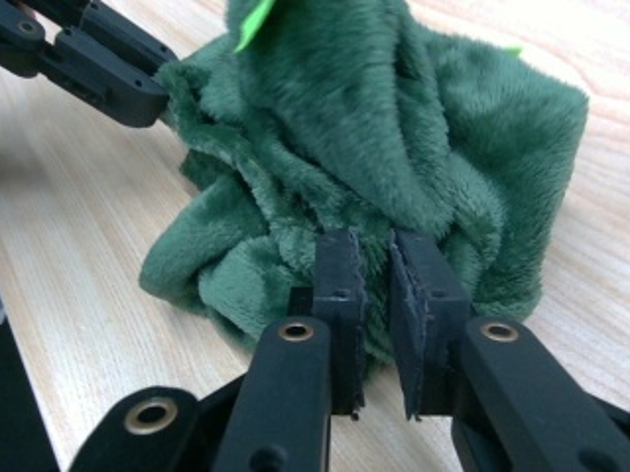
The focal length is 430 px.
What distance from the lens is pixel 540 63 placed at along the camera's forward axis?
19.0cm

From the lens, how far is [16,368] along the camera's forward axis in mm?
200

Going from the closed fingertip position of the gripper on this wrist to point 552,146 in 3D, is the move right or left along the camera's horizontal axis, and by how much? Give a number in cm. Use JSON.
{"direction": "right", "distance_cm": 4.8}

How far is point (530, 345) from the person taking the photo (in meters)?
0.06

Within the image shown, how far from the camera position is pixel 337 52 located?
0.389ft

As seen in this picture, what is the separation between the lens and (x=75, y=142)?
246 mm

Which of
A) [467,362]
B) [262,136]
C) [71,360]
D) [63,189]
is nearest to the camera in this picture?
[467,362]

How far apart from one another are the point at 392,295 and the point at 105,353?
128 millimetres

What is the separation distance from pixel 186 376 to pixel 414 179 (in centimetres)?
10.6

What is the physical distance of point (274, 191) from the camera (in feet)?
0.43

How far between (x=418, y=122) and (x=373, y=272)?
0.157 feet

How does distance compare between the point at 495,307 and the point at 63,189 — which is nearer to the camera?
the point at 495,307

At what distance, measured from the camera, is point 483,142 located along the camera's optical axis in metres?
0.12

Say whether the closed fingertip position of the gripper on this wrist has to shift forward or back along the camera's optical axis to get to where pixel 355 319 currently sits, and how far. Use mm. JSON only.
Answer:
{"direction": "back", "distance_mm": 39}

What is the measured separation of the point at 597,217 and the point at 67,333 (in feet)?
0.68

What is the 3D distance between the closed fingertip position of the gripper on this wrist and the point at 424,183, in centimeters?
2.7

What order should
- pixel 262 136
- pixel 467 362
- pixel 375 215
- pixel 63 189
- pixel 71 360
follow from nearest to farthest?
pixel 467 362, pixel 375 215, pixel 262 136, pixel 71 360, pixel 63 189

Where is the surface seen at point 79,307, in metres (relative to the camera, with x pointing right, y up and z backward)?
(-0.099, -0.030, -0.184)

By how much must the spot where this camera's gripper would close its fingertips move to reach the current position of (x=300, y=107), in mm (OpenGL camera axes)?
(-18, 44, -12)

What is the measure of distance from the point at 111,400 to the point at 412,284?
0.429ft

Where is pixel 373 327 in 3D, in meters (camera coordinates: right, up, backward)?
(0.014, -0.021, -0.099)

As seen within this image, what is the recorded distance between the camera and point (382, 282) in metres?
0.10

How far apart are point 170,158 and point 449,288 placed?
182mm

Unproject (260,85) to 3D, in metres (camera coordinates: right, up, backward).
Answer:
(-0.016, 0.046, -0.131)

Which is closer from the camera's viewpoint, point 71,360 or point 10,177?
point 71,360

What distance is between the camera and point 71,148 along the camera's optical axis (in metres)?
0.24

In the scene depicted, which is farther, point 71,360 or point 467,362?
point 71,360
